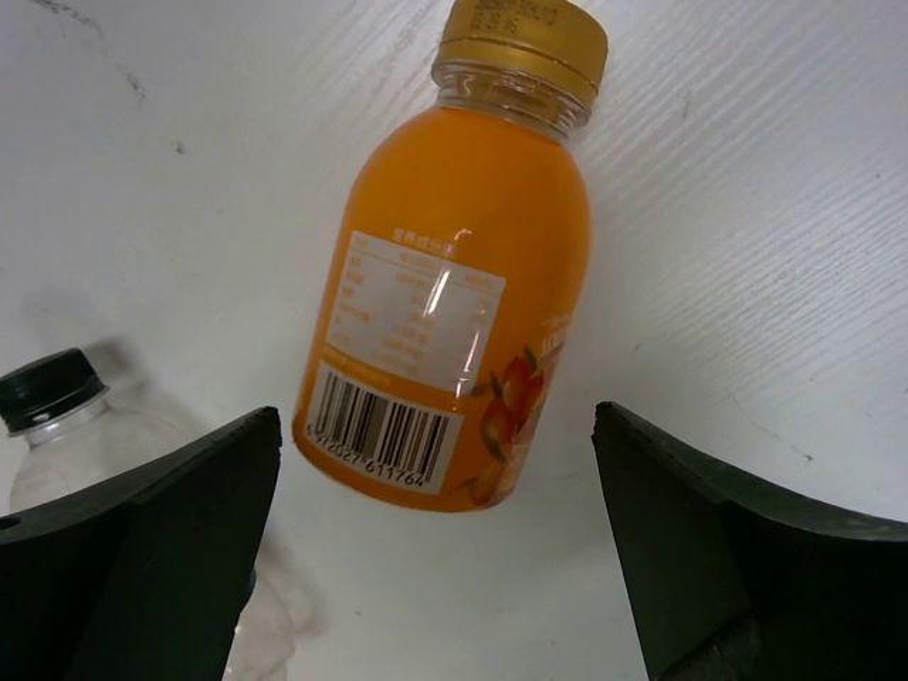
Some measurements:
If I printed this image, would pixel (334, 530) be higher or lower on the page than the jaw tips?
Lower
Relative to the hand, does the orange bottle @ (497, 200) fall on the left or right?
Right
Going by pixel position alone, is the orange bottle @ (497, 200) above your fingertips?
Yes
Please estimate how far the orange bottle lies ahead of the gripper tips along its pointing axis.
~0.021 m
